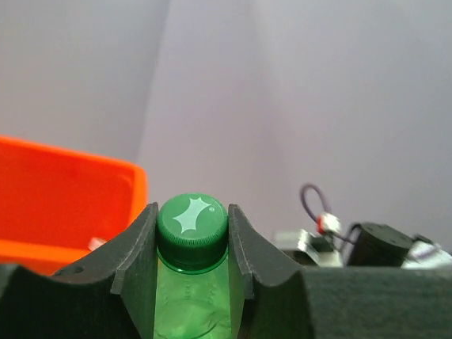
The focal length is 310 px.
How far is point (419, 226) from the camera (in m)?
0.725
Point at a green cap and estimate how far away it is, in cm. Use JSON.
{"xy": [191, 219], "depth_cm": 12.3}
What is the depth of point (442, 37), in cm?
65.2
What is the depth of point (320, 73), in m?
0.758
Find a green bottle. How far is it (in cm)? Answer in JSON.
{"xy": [193, 319], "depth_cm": 12.4}
